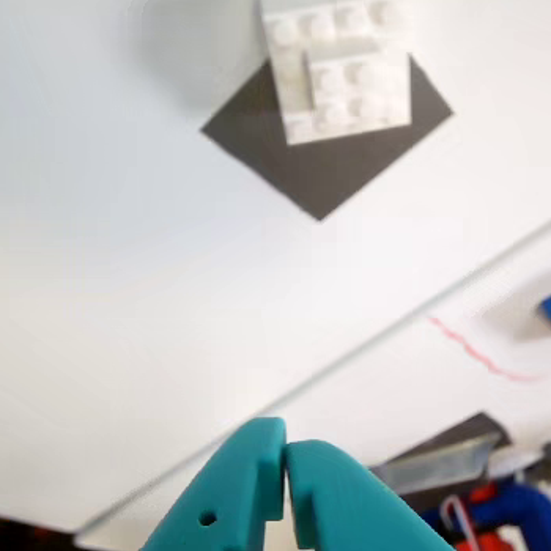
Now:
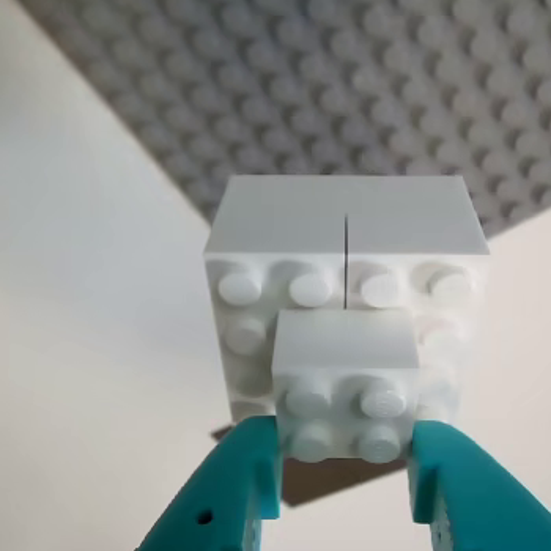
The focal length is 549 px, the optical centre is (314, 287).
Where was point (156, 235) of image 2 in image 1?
out of view
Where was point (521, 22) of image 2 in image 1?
out of view
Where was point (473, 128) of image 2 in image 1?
out of view
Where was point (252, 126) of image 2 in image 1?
out of view
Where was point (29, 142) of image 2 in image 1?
out of view
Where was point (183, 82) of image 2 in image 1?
out of view
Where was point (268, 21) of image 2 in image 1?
out of view
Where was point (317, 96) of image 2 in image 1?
out of view
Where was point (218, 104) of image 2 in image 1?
out of view
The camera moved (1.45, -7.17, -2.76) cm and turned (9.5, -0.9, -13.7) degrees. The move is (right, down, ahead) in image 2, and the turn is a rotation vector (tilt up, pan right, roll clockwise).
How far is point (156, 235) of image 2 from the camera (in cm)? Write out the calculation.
Same point in image 1: out of view, so can't triangulate
Depth ≈ 13.7 cm
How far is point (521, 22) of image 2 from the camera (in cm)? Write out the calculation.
Same point in image 1: out of view, so can't triangulate
Depth ≈ 10.7 cm
